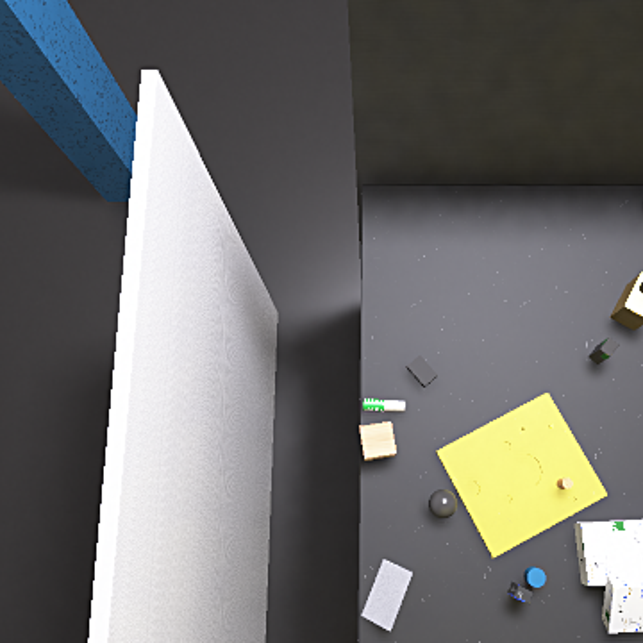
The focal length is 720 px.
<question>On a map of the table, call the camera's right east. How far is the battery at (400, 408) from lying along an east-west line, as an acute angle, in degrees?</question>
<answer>4°.</answer>
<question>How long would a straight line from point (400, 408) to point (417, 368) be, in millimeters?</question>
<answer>68mm.</answer>
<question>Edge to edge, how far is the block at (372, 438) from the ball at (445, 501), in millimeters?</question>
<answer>79mm.</answer>
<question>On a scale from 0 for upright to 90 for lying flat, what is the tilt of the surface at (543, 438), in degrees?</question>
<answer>89°.</answer>
